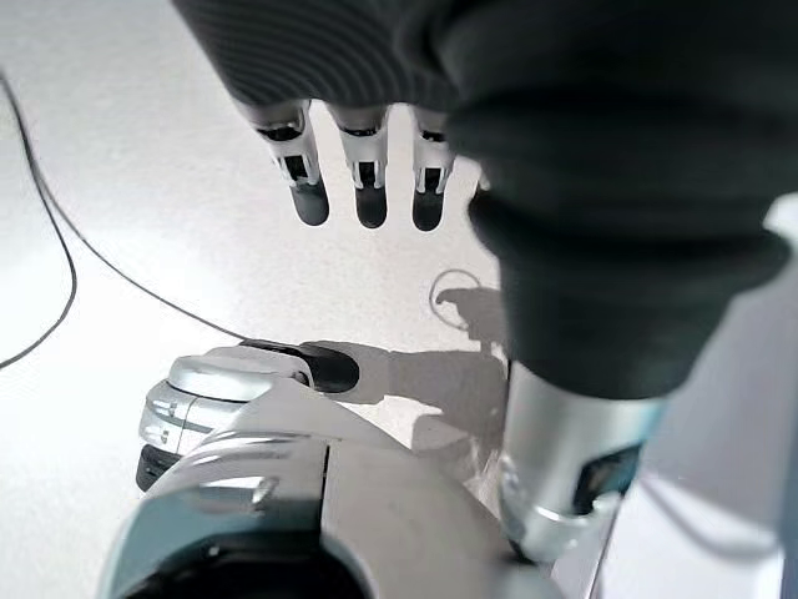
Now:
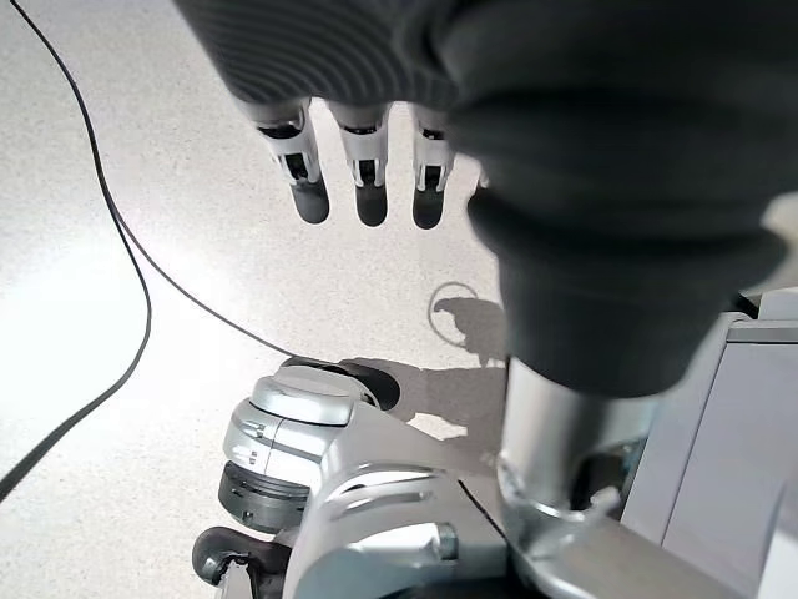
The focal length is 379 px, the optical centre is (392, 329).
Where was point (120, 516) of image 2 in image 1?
[75, 508]
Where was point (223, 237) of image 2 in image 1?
[166, 222]
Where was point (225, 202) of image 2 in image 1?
[165, 185]
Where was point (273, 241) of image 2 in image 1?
[219, 223]
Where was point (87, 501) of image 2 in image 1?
[41, 495]
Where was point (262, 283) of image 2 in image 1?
[210, 268]
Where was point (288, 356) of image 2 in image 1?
[241, 339]
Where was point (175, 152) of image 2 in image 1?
[110, 136]
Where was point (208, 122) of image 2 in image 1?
[144, 103]
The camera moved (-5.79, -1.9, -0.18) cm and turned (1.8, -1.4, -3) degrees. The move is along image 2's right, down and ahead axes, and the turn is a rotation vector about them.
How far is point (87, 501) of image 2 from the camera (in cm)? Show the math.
In image 1: (41, 495)
Lens distortion: small
Without the rotation = (41, 495) rotated by (-1.8, 1.4, 3) degrees = (45, 487)
Shift in x = 45 - 87 = -42 px
Pixels from centre = 45 - 392 = -347 px
Depth = (focal length × move right - pixels from centre × move ahead) / shift = (379 × (-5.79) - (-347) × (-0.18)) / (-42) = (-2194.41 - 62.46) / (-42) = -2256.87 / (-42) = 53.7 cm
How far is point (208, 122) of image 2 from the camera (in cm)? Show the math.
In image 1: (144, 103)
Lens distortion: small
Without the rotation = (144, 103) rotated by (-1.8, 1.4, 3) degrees = (173, 110)
Shift in x = 173 - 208 = -35 px
Pixels from centre = 173 - 392 = -219 px
Depth = (focal length × move right - pixels from centre × move ahead) / shift = (379 × (-5.79) - (-219) × (-0.18)) / (-35) = (-2194.41 - 39.42) / (-35) = -2233.83 / (-35) = 63.8 cm
